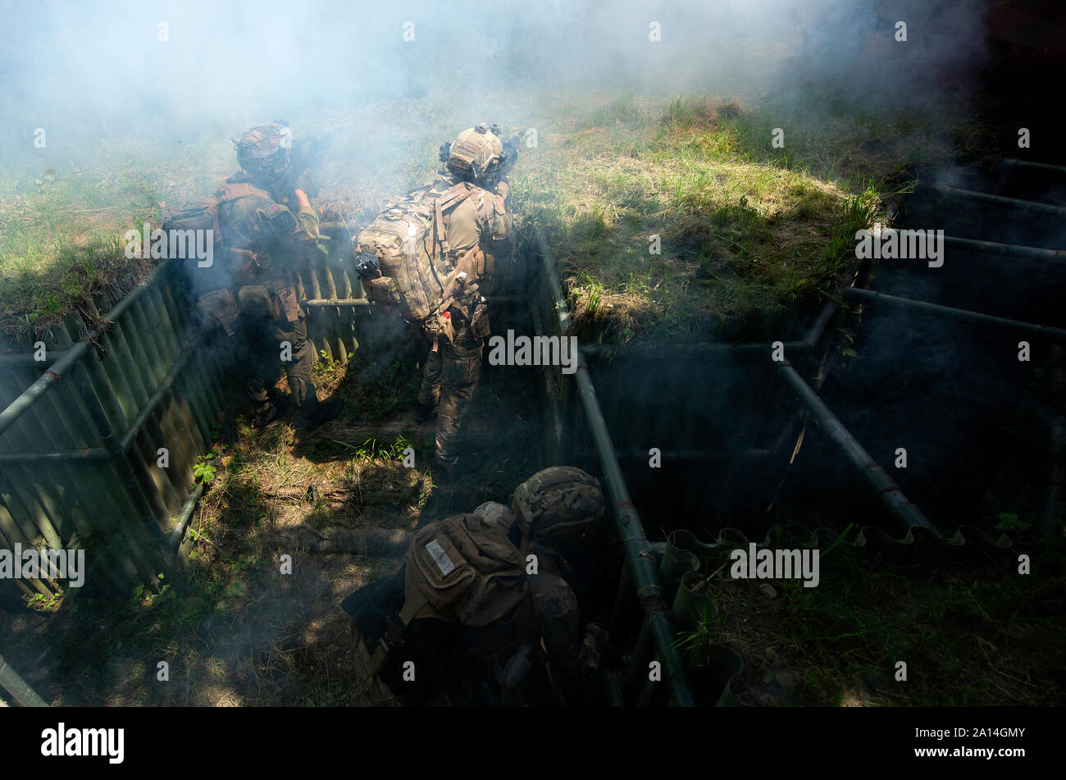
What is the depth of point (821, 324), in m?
3.975
